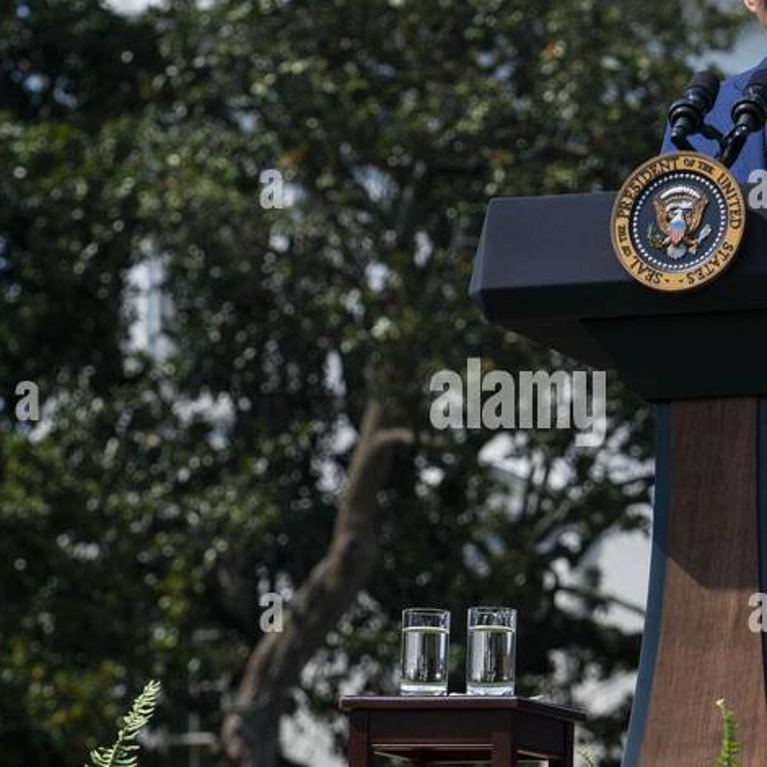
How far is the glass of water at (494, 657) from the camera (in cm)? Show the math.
Endpoints: (492, 607), (490, 696)
True span ≈ 19.7 cm
Apparent span = √((492 − 490)² + (696 − 607)²) = 89 px
Focal length ≈ 2930 px
Depth = focal length × true span ÷ apparent span = 2930 × 19.7 ÷ 89 = 648.6 cm
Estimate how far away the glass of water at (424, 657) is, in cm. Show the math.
Endpoints: (425, 608), (422, 695)
True span ≈ 19.4 cm
Apparent span = √((425 − 422)² + (695 − 608)²) = 87 px
Depth = focal length × true span ÷ apparent span = 2930 × 19.4 ÷ 87 = 653.4 cm
